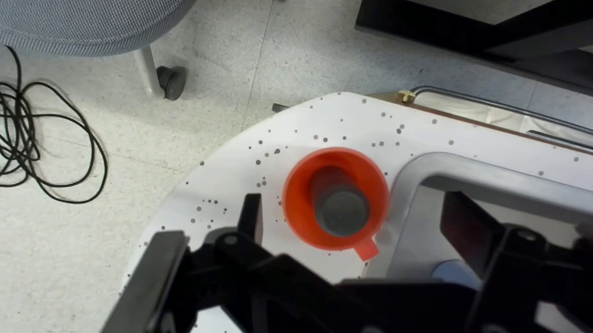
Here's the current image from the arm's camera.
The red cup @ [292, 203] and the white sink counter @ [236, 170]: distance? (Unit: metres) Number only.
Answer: 0.057
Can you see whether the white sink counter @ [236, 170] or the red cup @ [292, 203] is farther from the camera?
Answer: white sink counter
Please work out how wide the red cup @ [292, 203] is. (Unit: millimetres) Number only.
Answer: 56
